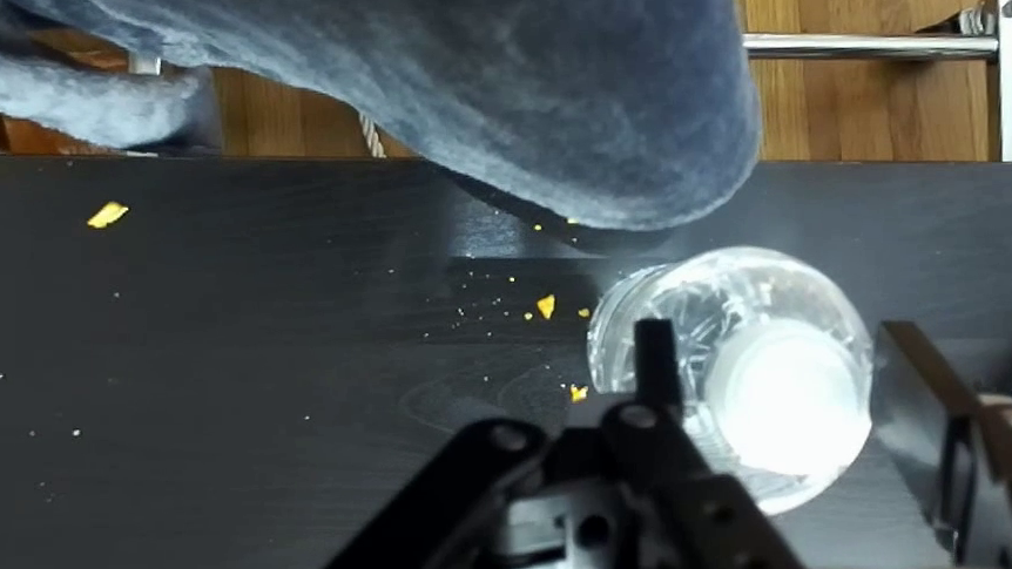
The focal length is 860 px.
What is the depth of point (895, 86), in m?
0.852
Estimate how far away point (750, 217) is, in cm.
37.0
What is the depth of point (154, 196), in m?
0.354
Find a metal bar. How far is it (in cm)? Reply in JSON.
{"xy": [908, 48], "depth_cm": 77.8}
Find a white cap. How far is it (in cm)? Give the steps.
Pixel: (782, 391)
Edge pixels: (787, 319), (787, 474)
Apparent span = 474 - 319 = 155 px
Physical span: about 2.8 cm
Distance = focal length * physical span / apparent span = 860 * 2.8 / 155 = 15.5 cm
